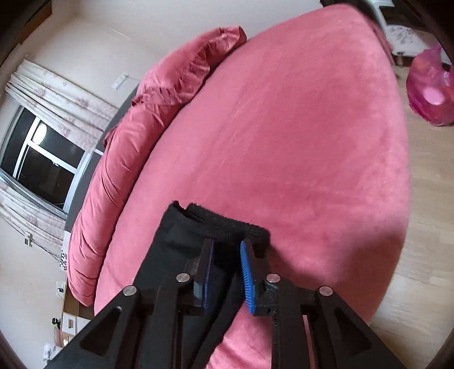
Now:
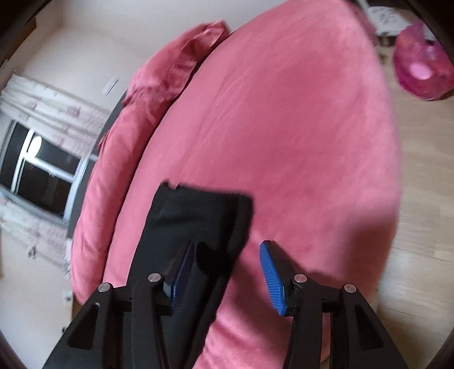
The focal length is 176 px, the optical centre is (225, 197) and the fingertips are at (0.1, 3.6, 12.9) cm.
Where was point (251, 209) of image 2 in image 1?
[270, 244]
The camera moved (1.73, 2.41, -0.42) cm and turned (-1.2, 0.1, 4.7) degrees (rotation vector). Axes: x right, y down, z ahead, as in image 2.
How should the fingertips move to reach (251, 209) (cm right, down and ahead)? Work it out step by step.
Match in image 1: (270, 244)
Lens distortion: small
With the camera's turn undone = (270, 244) rotated by (1.2, -0.1, -4.7) degrees = (273, 236)
Parallax in y = 236 - 209 = 27 px
Pixels from centre = 236 - 197 = 39 px
Depth = (focal length * move down - pixels from centre * move ahead) / parallax = (176 * 2.41 - 39 * (-0.42)) / 27 = (424.16 - (-16.38)) / 27 = 440.54 / 27 = 16.3 cm
Right of the camera = (x - centre x) * depth / focal length = (251 - 225) * 16.3 / 176 = 2.4 cm
Down from the camera = (y - centre y) * depth / focal length = (209 - 197) * 16.3 / 176 = 1.1 cm
Offset = (right, down, depth) - fingertips = (2.4, 1.1, 16.3) - (0.1, 3.6, 12.9) = (2.3, -2.5, 3.4) cm
Is that point where the fingertips would close? no
